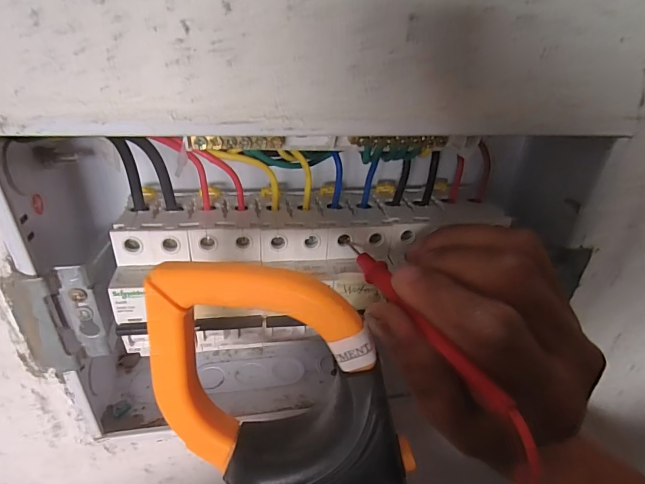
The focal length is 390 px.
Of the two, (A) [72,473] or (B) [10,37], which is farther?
(A) [72,473]

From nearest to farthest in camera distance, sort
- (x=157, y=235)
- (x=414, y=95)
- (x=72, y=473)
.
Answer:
(x=414, y=95)
(x=157, y=235)
(x=72, y=473)

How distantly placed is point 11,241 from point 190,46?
110 millimetres

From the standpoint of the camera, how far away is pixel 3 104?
0.461 ft

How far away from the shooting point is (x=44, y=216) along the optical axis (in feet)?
0.641

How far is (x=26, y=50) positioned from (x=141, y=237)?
3.38 inches

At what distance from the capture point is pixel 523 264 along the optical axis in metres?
0.159

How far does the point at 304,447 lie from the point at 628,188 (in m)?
0.212

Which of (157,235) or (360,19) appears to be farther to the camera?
(157,235)

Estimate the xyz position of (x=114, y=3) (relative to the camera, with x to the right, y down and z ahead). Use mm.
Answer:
(-70, -79, 135)

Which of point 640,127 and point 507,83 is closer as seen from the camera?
point 507,83

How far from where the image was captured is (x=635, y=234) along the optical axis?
0.756 feet

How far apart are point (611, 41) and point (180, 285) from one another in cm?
19.9

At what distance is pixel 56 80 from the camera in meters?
0.140

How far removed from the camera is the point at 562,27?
0.552 ft

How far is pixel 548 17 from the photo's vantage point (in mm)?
165

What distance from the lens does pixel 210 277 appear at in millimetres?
130

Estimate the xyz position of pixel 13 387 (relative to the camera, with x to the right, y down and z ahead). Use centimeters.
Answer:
(-16.3, 7.7, 19.9)

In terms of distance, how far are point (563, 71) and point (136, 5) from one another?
0.557 feet

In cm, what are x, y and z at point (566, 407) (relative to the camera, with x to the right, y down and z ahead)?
(9.4, 6.4, 15.0)

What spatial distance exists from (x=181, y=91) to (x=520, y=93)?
140 mm

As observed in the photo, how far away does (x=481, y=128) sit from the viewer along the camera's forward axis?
177 mm

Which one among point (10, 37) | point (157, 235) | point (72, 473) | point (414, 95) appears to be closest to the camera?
point (10, 37)
